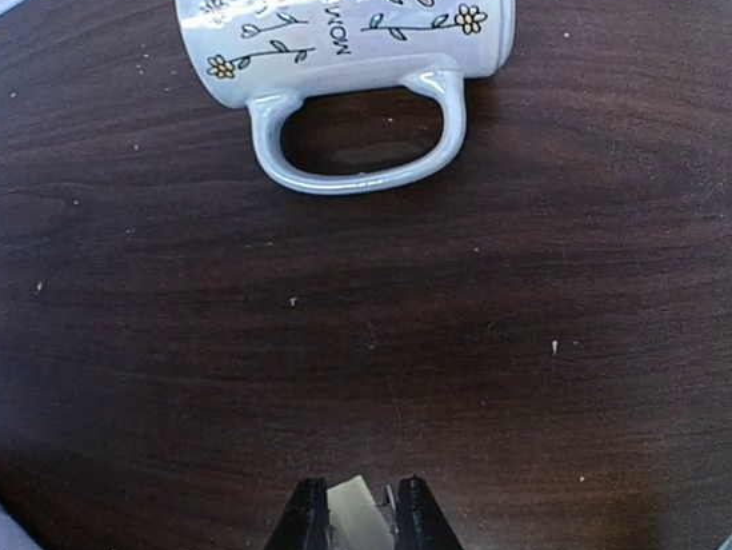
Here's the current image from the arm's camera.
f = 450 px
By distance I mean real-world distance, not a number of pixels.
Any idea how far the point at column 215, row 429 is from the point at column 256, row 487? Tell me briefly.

It's about 3.1 cm.

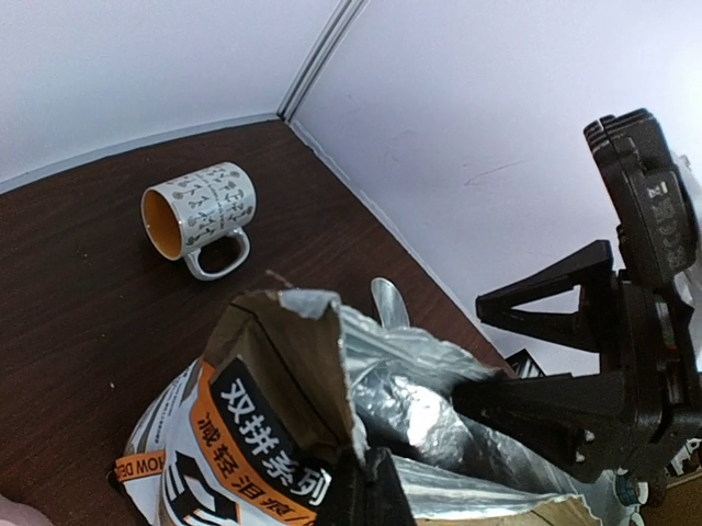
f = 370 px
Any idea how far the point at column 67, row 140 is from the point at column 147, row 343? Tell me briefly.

It's about 30.7 cm.

